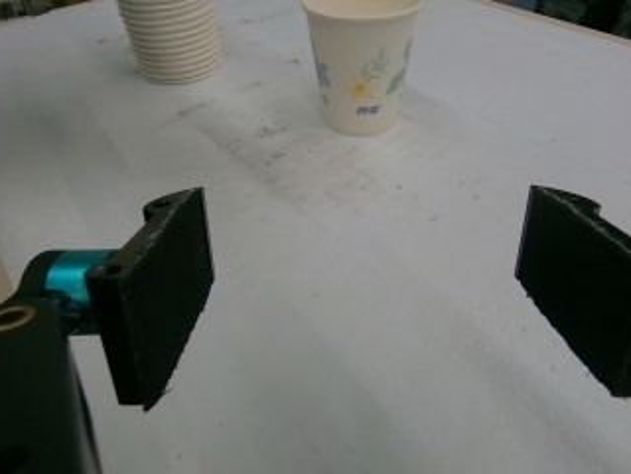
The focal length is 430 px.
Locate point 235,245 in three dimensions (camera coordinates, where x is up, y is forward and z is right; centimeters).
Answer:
(-0.5, 22.7, -4.2)

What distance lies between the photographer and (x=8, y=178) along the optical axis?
279mm

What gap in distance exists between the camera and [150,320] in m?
0.079

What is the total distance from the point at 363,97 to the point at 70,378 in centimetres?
24.7

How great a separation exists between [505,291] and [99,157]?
0.264m

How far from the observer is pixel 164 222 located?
0.090 meters

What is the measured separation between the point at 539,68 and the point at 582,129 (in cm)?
9.6

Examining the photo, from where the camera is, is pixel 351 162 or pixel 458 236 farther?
pixel 351 162

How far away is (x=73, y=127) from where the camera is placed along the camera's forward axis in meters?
0.320

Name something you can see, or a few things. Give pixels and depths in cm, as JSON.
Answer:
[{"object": "single cup", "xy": [361, 64], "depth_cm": 25.4}]

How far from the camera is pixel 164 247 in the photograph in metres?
0.087

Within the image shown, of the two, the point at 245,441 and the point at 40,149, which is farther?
the point at 40,149

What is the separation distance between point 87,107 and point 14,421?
347 mm

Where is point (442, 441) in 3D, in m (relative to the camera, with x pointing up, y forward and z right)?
(-0.074, 0.154, 0.046)

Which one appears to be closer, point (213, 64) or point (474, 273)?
point (474, 273)

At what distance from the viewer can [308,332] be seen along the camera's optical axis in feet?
0.618

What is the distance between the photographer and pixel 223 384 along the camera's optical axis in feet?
0.570

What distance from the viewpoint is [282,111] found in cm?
32.2
